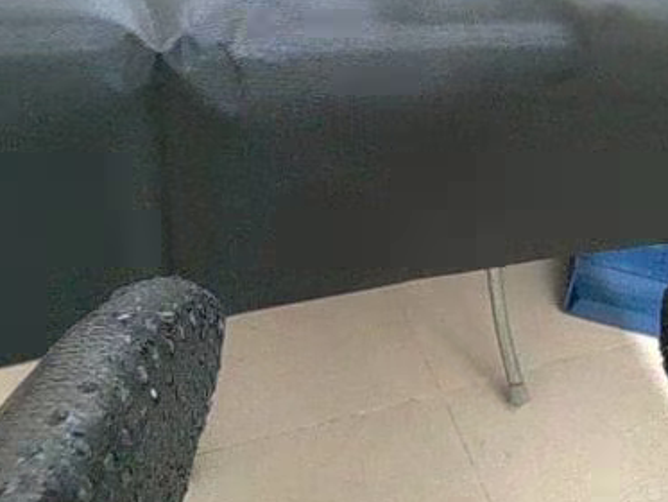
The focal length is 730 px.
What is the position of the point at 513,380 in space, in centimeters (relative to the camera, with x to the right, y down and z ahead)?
(25.1, 18.1, 99.3)

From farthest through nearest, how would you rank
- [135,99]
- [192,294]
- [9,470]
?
[135,99] > [192,294] > [9,470]

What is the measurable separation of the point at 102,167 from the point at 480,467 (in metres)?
0.794

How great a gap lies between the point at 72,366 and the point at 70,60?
0.550 ft

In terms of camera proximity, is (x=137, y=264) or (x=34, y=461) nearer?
(x=34, y=461)

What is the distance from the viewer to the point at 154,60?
220 millimetres

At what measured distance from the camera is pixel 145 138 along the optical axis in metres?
0.233

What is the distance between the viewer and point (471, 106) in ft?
0.844

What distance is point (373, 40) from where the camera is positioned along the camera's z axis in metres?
0.244

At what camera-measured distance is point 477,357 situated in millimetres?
1035

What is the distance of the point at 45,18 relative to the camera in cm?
22.3

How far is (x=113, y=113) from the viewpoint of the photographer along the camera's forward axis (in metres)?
0.224

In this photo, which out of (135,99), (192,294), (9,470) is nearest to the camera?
(9,470)

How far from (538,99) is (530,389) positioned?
2.675 ft

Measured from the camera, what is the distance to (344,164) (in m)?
0.260

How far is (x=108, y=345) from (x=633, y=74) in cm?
25.1

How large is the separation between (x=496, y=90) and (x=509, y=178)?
47 mm

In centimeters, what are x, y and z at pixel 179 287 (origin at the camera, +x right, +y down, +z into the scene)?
(-1.9, 0.5, 9.3)

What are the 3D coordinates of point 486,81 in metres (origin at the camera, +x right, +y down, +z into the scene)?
(0.054, -0.060, 0.251)

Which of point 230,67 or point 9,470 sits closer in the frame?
point 9,470

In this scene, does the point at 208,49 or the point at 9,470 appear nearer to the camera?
the point at 9,470

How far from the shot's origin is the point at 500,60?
253mm
